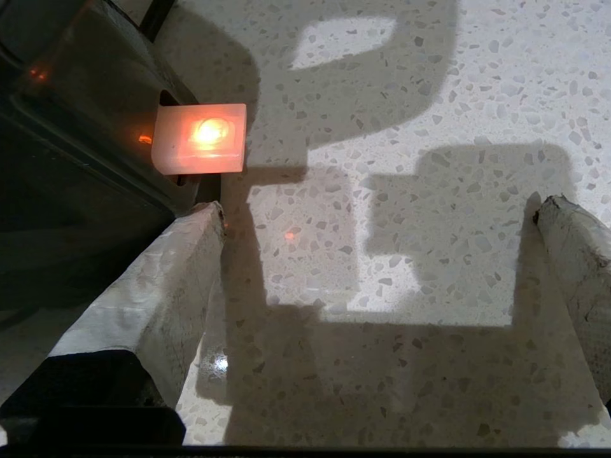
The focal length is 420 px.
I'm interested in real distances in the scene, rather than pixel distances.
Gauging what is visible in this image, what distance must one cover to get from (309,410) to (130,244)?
6.9cm

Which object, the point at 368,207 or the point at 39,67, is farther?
the point at 368,207

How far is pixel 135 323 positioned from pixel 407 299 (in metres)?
0.077

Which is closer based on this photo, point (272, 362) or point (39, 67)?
point (39, 67)

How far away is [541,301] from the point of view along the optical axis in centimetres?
11.8

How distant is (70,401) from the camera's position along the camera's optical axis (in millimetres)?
70

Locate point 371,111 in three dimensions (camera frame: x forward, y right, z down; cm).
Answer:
(14.6, 2.4, -4.2)

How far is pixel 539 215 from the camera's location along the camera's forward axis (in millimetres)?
123

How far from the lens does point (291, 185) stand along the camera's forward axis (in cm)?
14.5

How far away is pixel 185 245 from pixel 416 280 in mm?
69

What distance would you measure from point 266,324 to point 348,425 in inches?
1.54

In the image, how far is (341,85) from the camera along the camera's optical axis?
0.152 meters

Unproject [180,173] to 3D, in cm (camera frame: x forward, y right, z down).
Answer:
(11.1, -3.2, -1.4)

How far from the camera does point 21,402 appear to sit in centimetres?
7.0

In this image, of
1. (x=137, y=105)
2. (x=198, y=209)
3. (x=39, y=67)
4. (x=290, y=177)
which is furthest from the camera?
(x=290, y=177)

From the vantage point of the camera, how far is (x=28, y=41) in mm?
75

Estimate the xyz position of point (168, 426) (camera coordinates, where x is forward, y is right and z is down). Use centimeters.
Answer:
(7.1, -2.3, 3.3)

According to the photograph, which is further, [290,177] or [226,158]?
[290,177]

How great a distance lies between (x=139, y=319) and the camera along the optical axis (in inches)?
3.35

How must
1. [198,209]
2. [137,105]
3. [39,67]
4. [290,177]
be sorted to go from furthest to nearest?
[290,177] > [198,209] > [137,105] > [39,67]

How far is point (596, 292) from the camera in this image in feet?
0.291

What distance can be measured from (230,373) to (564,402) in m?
0.098
